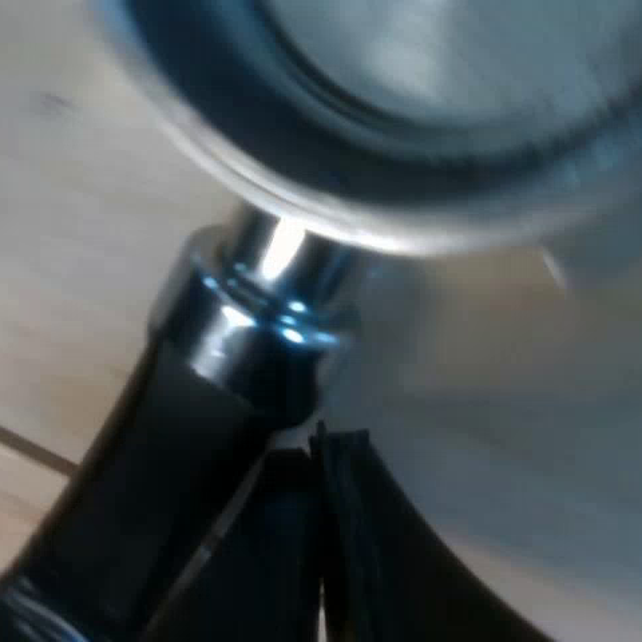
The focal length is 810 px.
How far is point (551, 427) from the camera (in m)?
0.12
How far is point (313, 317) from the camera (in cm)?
10.4
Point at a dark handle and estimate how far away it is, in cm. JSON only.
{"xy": [179, 444], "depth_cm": 10.7}
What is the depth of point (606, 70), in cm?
9.7
